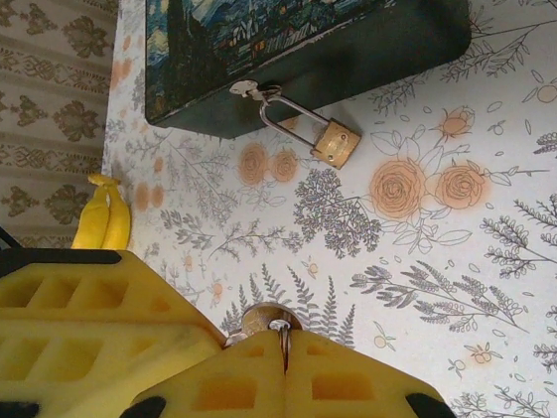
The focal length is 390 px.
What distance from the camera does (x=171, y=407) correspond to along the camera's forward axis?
61 millimetres

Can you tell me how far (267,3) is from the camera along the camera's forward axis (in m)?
0.230

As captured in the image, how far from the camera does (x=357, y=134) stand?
0.906 feet

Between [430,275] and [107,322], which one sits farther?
[430,275]

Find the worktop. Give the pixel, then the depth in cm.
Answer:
(515, 264), 20.9 cm

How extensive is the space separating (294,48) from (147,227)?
0.352 m

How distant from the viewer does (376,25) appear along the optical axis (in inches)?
7.51

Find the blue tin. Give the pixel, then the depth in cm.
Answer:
(287,26), 21.8 cm

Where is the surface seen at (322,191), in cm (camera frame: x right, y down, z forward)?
(3.4, -1.4, 30.3)

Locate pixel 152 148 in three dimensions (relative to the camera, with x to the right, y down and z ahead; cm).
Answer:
(-16.2, -7.8, 49.8)

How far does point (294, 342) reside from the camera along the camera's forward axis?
83mm

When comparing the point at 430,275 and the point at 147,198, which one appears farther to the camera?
the point at 147,198

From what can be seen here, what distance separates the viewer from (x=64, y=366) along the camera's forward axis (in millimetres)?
84

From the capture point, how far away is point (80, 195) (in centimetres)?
67.1

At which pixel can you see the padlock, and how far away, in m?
(335, 143), 0.273 m

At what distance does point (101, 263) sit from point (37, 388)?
1.43 inches

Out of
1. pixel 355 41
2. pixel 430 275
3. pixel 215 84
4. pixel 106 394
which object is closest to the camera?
pixel 106 394

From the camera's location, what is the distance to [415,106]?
253mm

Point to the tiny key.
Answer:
(265, 317)

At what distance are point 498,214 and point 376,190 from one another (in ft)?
0.260

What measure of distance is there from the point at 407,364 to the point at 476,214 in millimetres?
105
